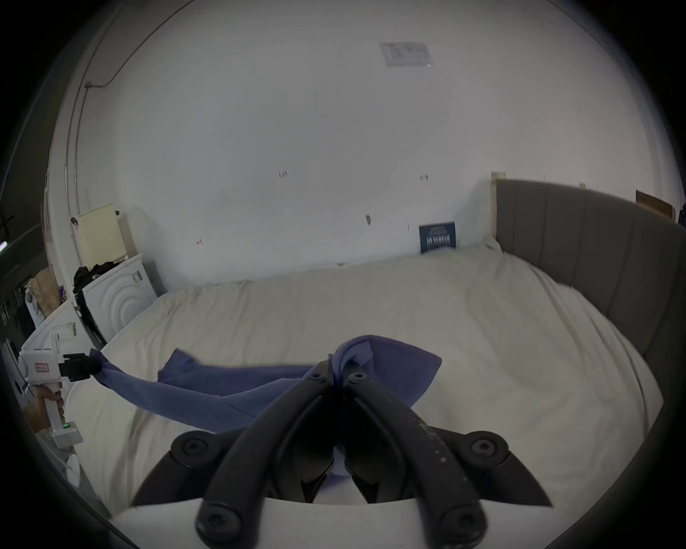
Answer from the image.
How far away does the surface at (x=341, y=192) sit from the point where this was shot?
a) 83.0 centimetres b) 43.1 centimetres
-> a) 83.0 centimetres
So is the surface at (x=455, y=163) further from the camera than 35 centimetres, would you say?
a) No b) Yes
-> b) Yes
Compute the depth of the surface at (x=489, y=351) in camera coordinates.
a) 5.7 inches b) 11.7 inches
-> b) 11.7 inches
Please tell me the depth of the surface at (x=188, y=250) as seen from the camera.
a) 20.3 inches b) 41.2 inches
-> b) 41.2 inches
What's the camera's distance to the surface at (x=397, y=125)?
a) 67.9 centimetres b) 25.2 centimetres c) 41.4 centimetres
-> a) 67.9 centimetres
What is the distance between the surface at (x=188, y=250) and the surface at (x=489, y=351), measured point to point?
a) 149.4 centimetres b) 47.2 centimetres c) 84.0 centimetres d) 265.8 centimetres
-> a) 149.4 centimetres
